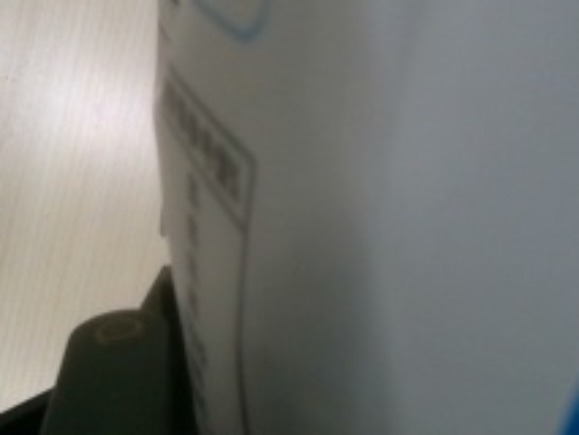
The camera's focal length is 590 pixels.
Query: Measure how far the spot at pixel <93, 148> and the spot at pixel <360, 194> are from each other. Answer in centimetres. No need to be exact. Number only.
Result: 27
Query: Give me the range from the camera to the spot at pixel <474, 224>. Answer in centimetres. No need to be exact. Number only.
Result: 5
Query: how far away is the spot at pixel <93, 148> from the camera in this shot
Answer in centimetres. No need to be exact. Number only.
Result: 30
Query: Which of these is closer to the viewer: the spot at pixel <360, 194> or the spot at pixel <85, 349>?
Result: spot at pixel <360, 194>
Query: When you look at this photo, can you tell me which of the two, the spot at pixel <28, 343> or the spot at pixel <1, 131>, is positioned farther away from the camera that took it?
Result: spot at pixel <28, 343>
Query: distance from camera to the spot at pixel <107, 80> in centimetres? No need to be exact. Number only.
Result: 30
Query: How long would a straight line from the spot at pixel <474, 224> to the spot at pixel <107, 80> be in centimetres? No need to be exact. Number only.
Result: 27
